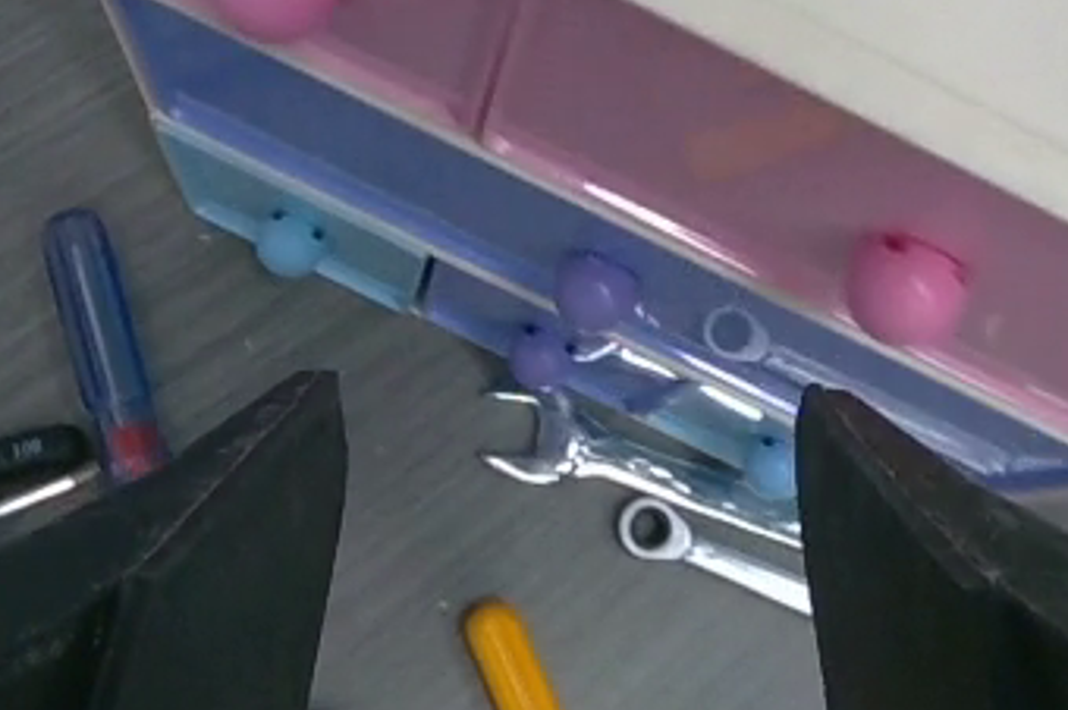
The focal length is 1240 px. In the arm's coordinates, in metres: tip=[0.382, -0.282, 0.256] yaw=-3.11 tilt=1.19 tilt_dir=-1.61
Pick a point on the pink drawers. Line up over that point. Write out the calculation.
Pink drawers: at (381, 23)
Where the gripper would land: (427, 549)
Offset right in the image ~ -0.025 m
Offset up in the image ~ 0.069 m
Image right, in the arm's axes = (cos(yaw), sin(yaw)) = (cos(-3.11), sin(-3.11)) = (-1.000, -0.032)
Image up, in the arm's axes = (-sin(yaw), cos(yaw)) = (0.032, -1.000)
Move = offset right * image right + offset up * image up = -0.025 * (-1.000, -0.032) + 0.069 * (0.032, -1.000) = (0.027, -0.068) m
New position = tip + move = (0.382, -0.282) + (0.027, -0.068) = (0.409, -0.350) m
Distance to move = sqrt(0.027**2 + (-0.068)**2) = 0.073 m
Lined up before the move (within 0.02 m)? 0.073 >= 0.02, so no
